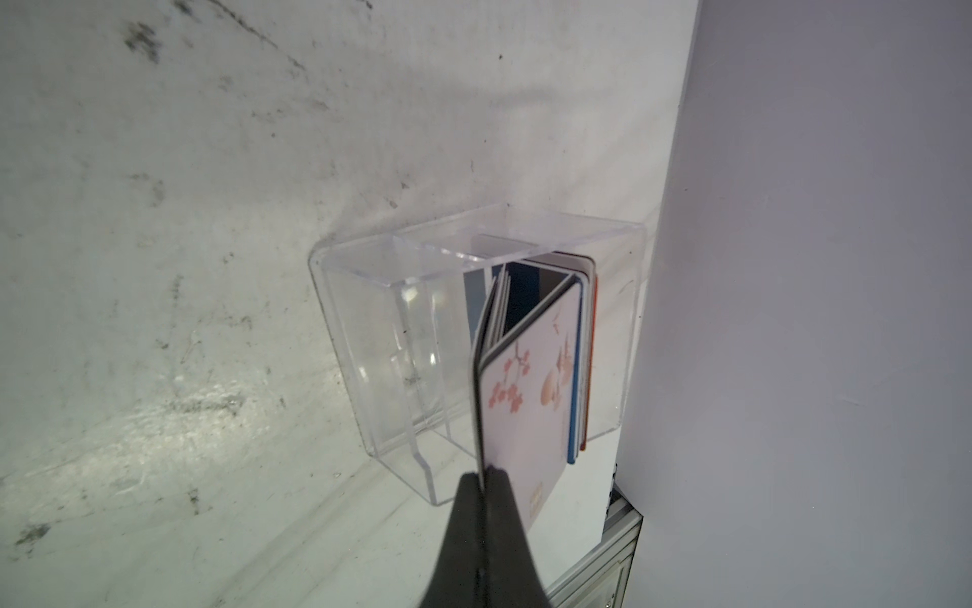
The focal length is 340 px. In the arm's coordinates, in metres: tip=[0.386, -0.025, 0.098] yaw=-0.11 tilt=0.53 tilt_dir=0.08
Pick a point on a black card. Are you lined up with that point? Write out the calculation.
Black card: at (477, 401)
Going straight down, the gripper lands at: (392, 349)
Gap right in the image ≈ -0.001 m
Gap up in the image ≈ 0.028 m (as if seen from straight overhead; perspective puts the point's pixel below the landing spot)
Image right, in the arm's axes = (cos(yaw), sin(yaw)) = (cos(-0.11), sin(-0.11)) = (0.994, -0.110)
Image up, in the arm's axes = (-sin(yaw), cos(yaw)) = (0.110, 0.994)
Move = gap right × image right + gap up × image up = -0.001 × (0.994, -0.110) + 0.028 × (0.110, 0.994) = (0.002, 0.028) m
New position = tip + move = (0.386, -0.025) + (0.002, 0.028) = (0.388, 0.003) m
Length of the move = √(0.002² + 0.028²) = 0.028 m
Lined up (within 0.02 m)? 0.028 ≥ 0.02, so no
